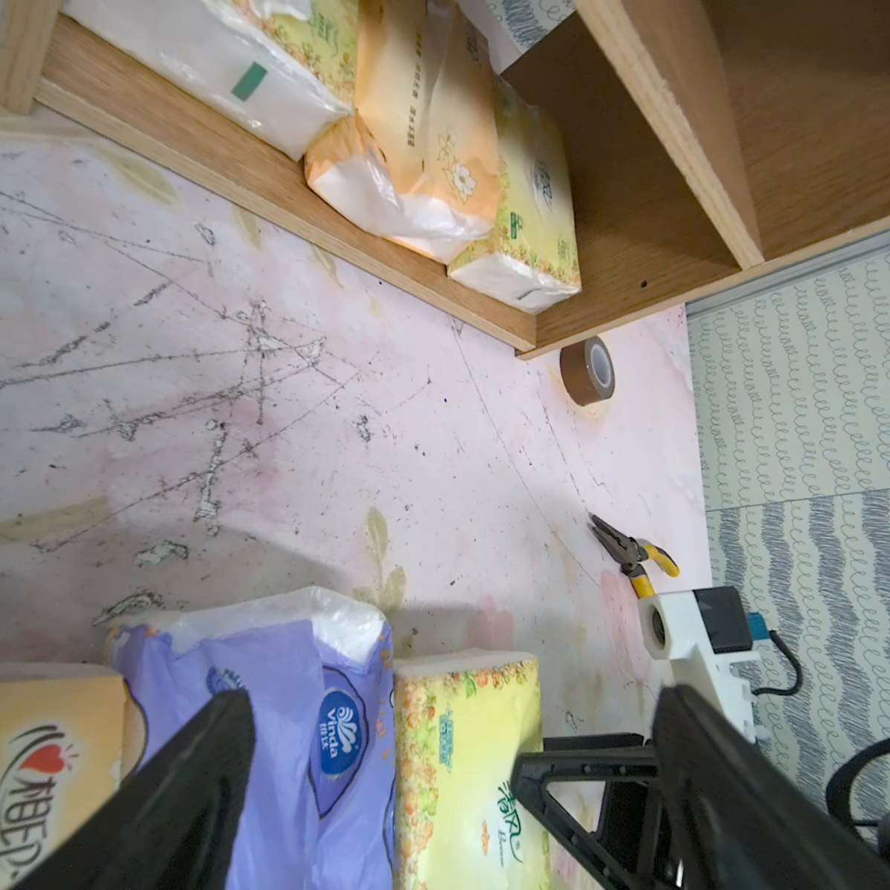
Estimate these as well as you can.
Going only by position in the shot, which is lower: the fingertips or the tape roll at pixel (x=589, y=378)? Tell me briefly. The fingertips are lower in the shot.
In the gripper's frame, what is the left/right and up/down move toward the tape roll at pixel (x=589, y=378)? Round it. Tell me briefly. The gripper should go 12 cm right and 7 cm down.
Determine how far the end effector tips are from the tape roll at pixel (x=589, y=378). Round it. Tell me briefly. approx 37 cm
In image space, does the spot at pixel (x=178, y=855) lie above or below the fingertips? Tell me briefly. In the picture, the spot at pixel (x=178, y=855) is below the fingertips.
